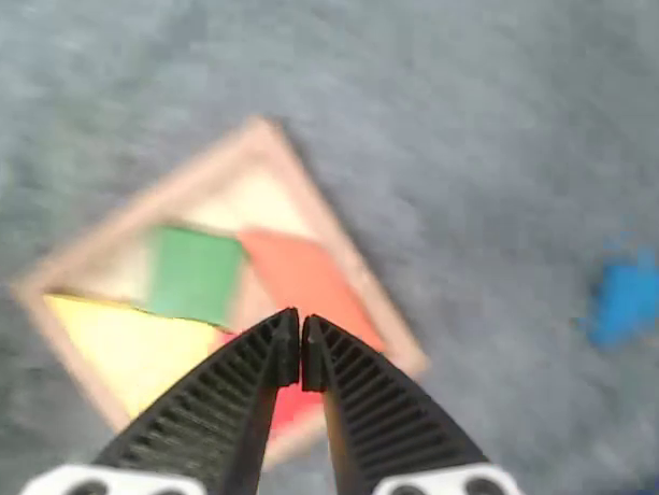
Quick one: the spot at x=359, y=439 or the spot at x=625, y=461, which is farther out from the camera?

The spot at x=625, y=461 is farther.

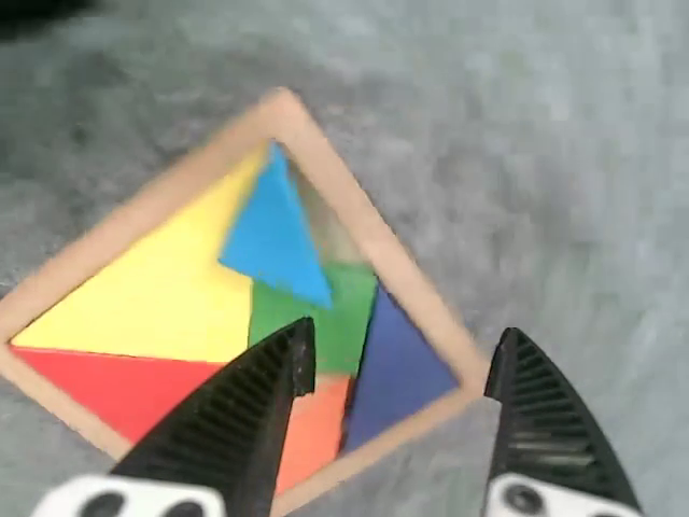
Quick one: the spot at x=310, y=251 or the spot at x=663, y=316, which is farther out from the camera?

The spot at x=663, y=316 is farther.

